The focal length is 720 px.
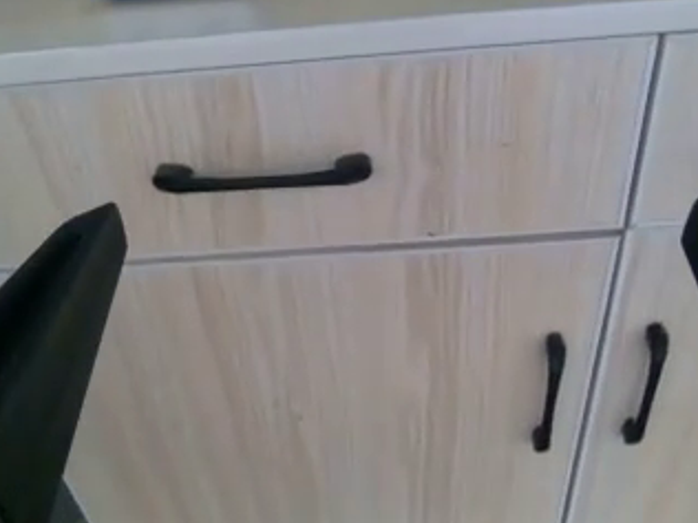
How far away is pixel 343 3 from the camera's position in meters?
0.406

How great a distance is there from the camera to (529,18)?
38.2 cm

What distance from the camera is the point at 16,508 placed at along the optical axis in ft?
0.273

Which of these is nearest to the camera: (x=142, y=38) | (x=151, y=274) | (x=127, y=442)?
(x=142, y=38)

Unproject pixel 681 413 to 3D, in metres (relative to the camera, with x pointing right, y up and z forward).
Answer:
(0.273, -0.125, 0.595)

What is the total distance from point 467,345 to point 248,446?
21.1 cm

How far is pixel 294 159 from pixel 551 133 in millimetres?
153

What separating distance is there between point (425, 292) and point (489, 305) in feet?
0.161

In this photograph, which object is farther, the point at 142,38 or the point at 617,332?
the point at 617,332

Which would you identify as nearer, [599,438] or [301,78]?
[301,78]

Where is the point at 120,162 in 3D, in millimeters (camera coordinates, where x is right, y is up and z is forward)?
(-138, 60, 436)

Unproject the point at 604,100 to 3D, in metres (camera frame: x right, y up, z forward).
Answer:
(0.146, 0.093, 0.413)

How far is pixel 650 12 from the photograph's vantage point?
380 mm

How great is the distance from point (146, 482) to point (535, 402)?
345 millimetres

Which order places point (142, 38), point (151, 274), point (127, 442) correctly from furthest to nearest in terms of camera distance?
point (127, 442)
point (151, 274)
point (142, 38)

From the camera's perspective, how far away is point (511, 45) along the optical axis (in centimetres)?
39.0

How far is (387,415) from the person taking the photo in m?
0.600

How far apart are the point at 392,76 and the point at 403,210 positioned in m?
0.095

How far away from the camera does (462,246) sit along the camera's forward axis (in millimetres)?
484

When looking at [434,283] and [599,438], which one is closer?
[434,283]

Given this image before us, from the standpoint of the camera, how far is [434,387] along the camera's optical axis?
1.898 ft

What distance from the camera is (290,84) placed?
0.402 metres

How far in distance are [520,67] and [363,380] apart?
0.279m
